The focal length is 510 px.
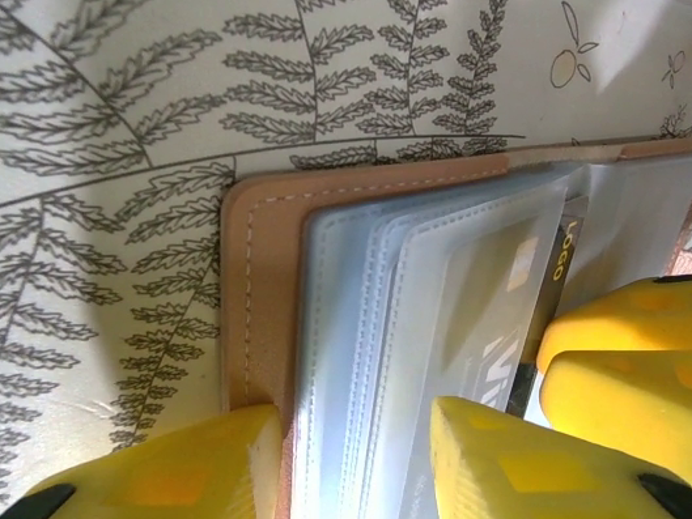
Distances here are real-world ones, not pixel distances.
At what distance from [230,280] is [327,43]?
1.47 inches

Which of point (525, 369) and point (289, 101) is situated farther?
point (525, 369)

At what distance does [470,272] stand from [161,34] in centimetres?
6.6

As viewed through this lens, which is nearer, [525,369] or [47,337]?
[47,337]

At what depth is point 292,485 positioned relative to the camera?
101mm

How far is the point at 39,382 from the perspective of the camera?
2.70 inches

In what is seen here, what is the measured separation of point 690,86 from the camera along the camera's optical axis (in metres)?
0.14

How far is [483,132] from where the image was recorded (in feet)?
0.33

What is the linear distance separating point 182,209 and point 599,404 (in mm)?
89

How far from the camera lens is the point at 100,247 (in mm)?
65

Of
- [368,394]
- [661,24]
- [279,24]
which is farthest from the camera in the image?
[661,24]

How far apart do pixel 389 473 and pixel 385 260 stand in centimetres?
5.5

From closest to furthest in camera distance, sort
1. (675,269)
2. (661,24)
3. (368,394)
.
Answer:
(368,394) < (661,24) < (675,269)

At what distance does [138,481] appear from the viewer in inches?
2.68

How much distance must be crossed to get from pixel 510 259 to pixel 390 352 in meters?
0.03

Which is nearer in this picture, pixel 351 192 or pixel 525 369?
pixel 351 192

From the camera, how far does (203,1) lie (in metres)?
0.06

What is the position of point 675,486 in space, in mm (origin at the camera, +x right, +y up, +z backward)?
(39, -27, -62)

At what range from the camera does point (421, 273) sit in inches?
3.48

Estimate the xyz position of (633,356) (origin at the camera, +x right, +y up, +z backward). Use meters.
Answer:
(0.060, -0.020, -0.107)

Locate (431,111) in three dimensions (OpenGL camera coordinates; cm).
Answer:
(1.5, 2.6, -8.9)

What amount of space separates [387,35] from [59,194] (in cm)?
5.2

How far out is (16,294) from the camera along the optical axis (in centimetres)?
6.2
